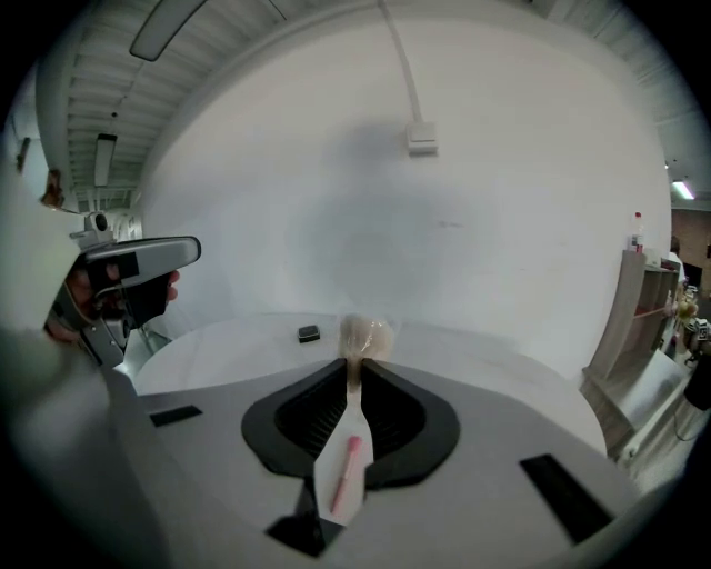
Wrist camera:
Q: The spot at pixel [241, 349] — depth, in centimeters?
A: 46.1 centimeters.
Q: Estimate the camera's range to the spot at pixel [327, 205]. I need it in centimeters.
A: 54.6 centimeters.
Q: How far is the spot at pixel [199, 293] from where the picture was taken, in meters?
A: 0.941 meters.
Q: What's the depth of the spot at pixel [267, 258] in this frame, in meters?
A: 0.673 meters.
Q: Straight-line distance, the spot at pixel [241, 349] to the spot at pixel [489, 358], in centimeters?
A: 76.2 centimeters.
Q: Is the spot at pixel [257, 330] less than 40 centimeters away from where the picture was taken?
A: No.
